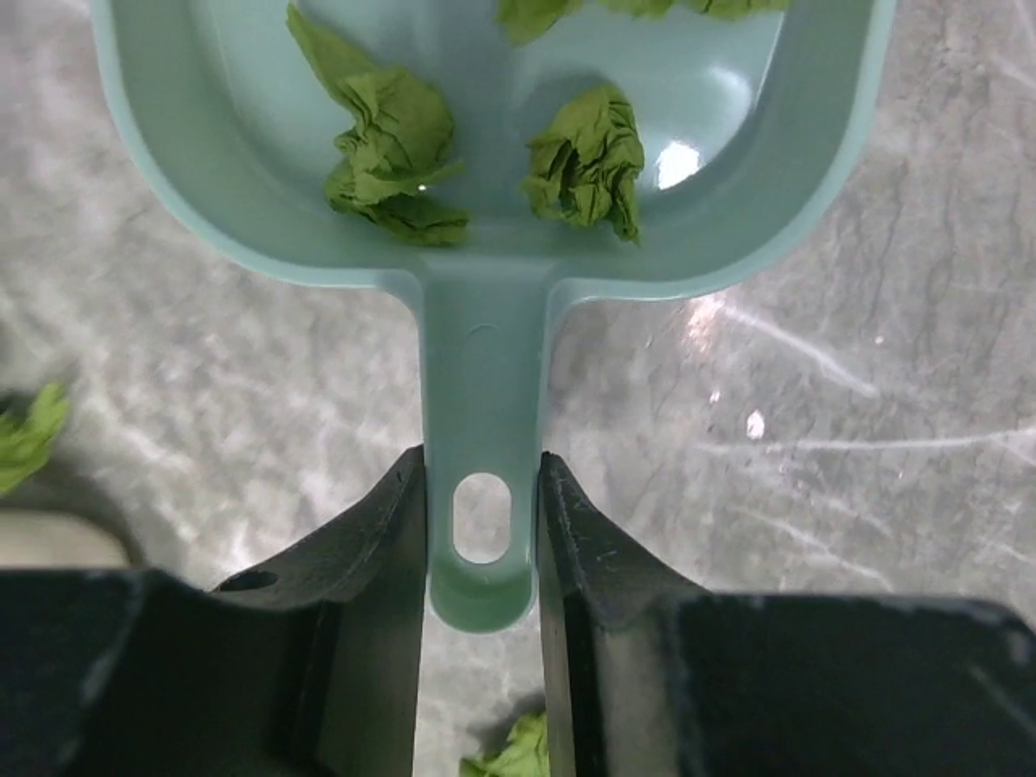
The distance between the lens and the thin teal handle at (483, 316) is 12.9 cm.
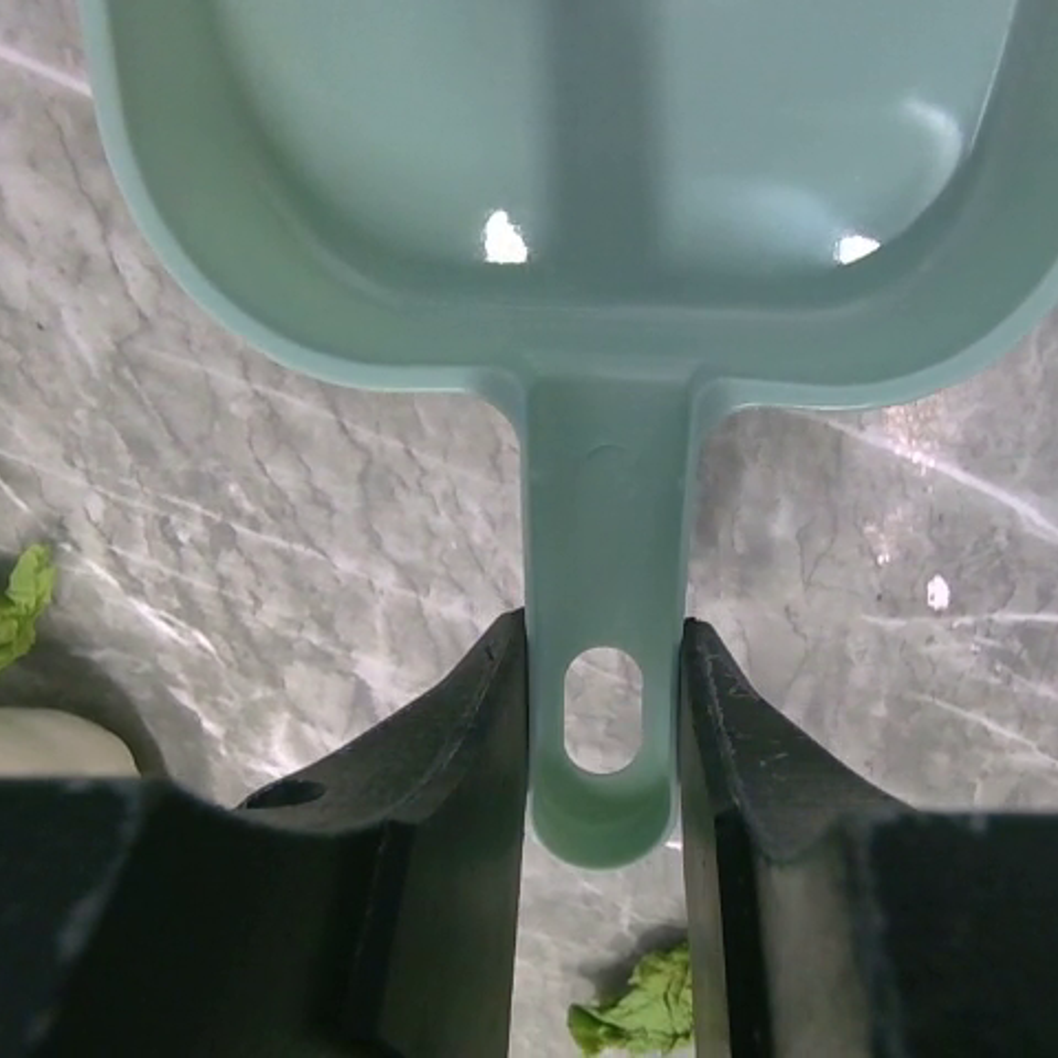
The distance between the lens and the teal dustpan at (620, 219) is 14.3 cm.
